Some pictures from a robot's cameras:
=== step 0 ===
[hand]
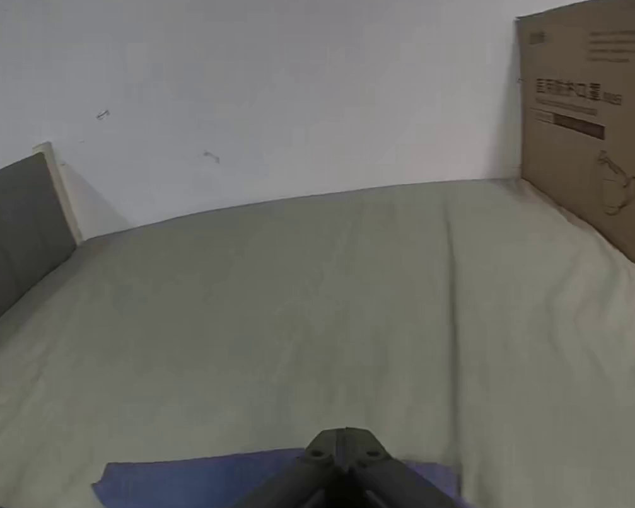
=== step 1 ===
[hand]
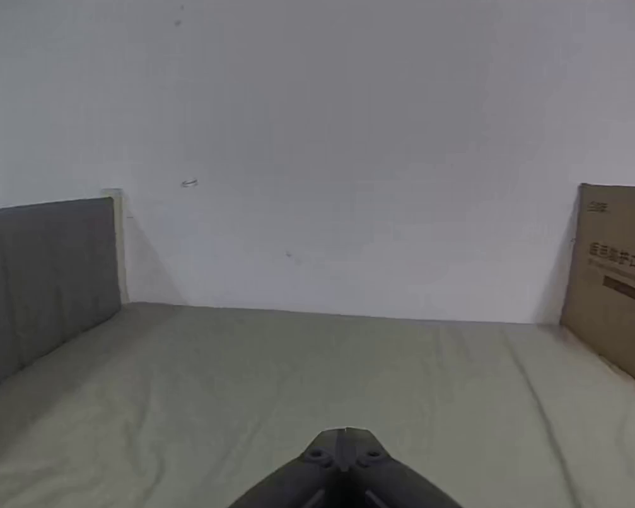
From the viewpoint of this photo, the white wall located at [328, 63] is 96 centimetres away.
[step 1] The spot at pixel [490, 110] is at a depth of 94 centimetres.
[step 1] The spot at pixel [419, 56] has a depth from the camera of 93 centimetres.
